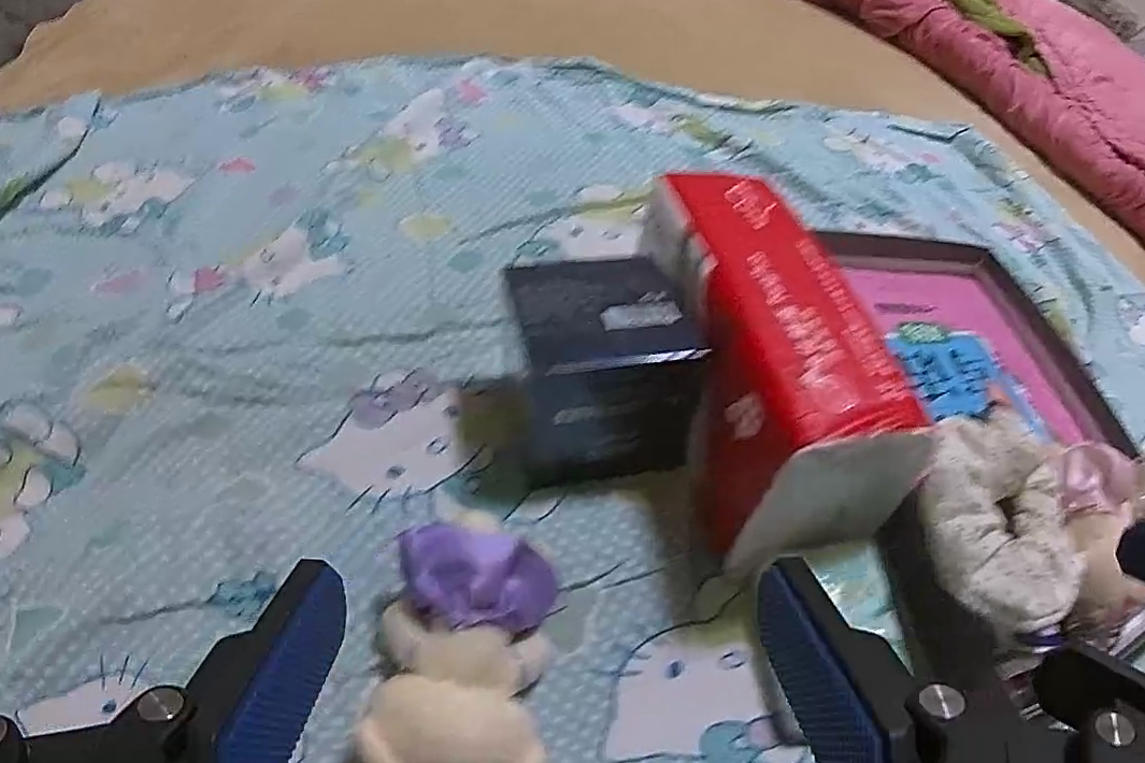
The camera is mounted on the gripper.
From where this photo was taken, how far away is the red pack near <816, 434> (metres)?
Around 0.212 metres.
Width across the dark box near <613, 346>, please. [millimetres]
Around 74 millimetres.
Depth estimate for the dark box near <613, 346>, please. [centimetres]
Around 26.1 centimetres.
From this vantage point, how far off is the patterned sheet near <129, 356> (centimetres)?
Around 29.4 centimetres.
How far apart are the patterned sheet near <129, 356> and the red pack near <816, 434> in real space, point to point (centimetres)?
Around 32.4 centimetres.
